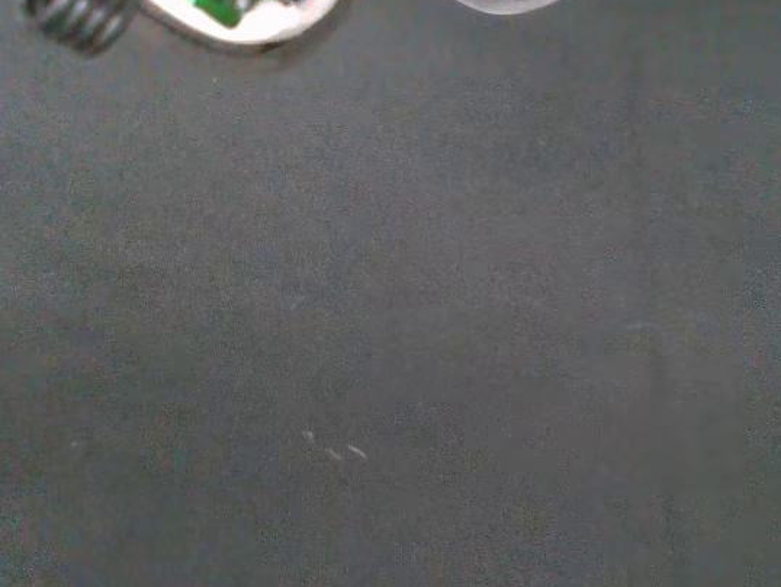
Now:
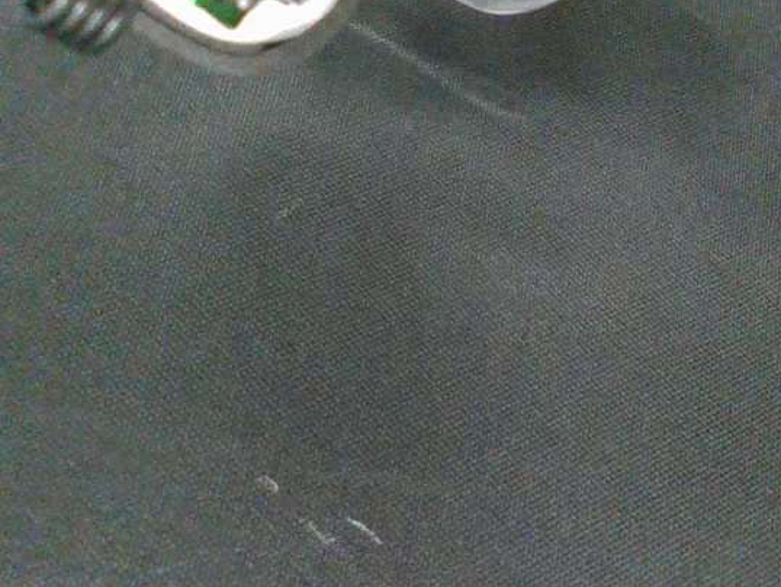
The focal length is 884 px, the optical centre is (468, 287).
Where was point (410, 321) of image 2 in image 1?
[368, 351]
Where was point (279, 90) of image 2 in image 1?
[285, 242]
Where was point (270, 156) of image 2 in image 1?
[285, 276]
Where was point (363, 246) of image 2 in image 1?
[339, 316]
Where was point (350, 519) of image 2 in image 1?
[352, 449]
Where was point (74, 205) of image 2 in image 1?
[191, 312]
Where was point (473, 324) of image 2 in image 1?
[401, 349]
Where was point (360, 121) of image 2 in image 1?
[329, 253]
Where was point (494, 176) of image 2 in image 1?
[401, 273]
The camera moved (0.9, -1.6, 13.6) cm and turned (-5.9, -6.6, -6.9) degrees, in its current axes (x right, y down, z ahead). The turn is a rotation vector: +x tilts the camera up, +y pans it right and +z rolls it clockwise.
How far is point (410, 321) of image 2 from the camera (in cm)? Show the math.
Same point in image 1: (368, 351)
Lens distortion: small
Corrected for the turn = (368, 351) rotated by (5.9, 6.6, 6.9) degrees = (469, 254)
Shift in y = 254 - 321 = -67 px
Pixels from centre = 254 - 287 = -33 px
Depth = (focal length × move down - pixels from centre × move ahead) / shift = (884 × (-1.6) - (-33) × 13.6) / (-67) = (-1414.4 - (-448.8)) / (-67) = -965.6 / (-67) = 14.4 cm
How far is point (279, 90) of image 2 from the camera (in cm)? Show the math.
Same point in image 1: (285, 242)
Lens distortion: small
Corrected for the turn = (285, 242) rotated by (5.9, 6.6, 6.9) degrees = (400, 136)
Shift in x = 400 - 279 = 121 px
Pixels from centre = 400 - 468 = -68 px
Depth = (focal length × move right - pixels from centre × move ahead) / shift = (884 × 0.9 - (-68) × 13.6) / 121 = (795.6 - (-924.8)) / 121 = 1720.4 / 121 = 14.2 cm
